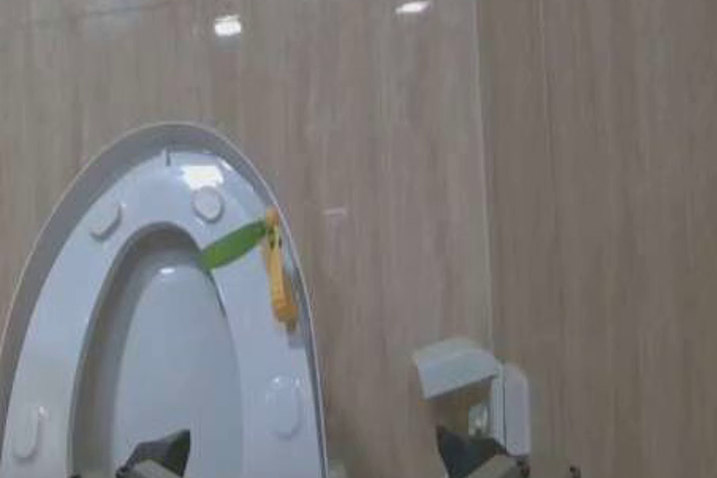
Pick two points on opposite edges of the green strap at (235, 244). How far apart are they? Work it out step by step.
Actual size: about 8.1 cm
Opposite edges: (203, 263), (265, 228)
Size in pixels = sqrt((265 - 203)^2 + (263 - 228)^2) = 71 px
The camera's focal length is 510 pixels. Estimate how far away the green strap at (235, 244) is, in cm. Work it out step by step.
Distance from the camera = focal length * actual size / size in pixels = 510 * 8.1 / 71 = 58.2 cm
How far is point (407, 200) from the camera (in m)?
0.893
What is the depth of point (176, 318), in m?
0.644
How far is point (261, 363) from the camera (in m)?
0.565
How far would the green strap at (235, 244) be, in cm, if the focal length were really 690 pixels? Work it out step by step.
Distance from the camera = focal length * actual size / size in pixels = 690 * 8.1 / 71 = 78.7 cm
